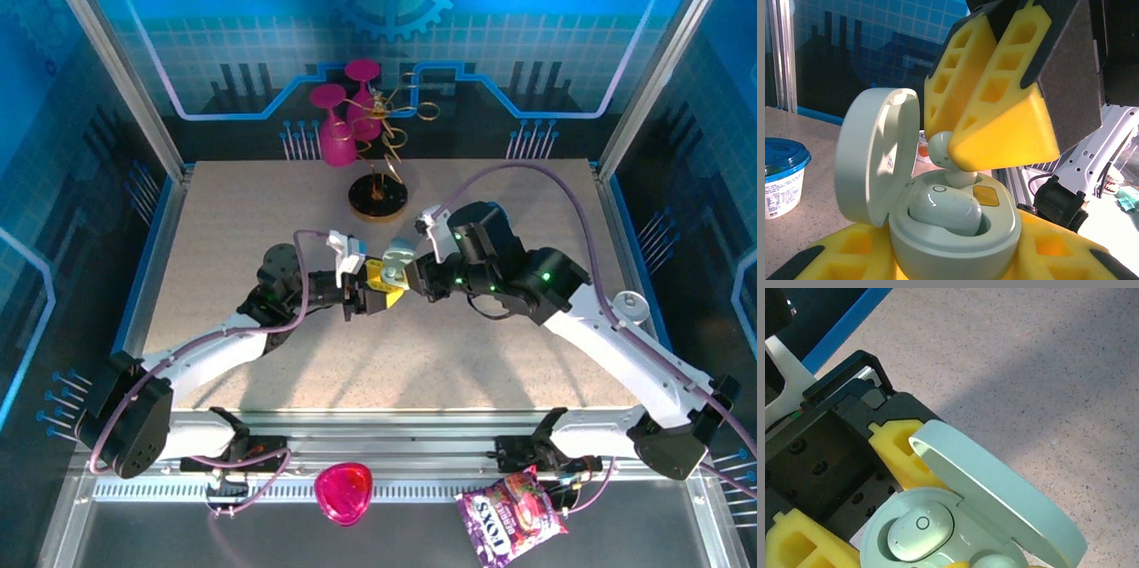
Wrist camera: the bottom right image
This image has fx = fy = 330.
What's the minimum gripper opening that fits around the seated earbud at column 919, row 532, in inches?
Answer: 0.6
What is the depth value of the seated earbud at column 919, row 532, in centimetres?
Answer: 10.4
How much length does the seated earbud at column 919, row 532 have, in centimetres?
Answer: 2.2
